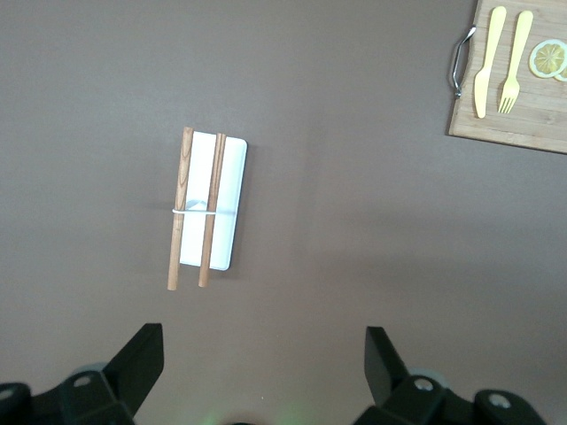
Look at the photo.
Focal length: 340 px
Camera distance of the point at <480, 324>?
Around 64.7 centimetres
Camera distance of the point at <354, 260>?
Around 63.1 centimetres
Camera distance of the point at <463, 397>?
Around 67.0 centimetres
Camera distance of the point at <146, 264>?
Around 63.8 centimetres
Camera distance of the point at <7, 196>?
Around 61.9 centimetres
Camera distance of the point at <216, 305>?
Around 64.9 centimetres
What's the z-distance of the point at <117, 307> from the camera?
Around 65.2 centimetres
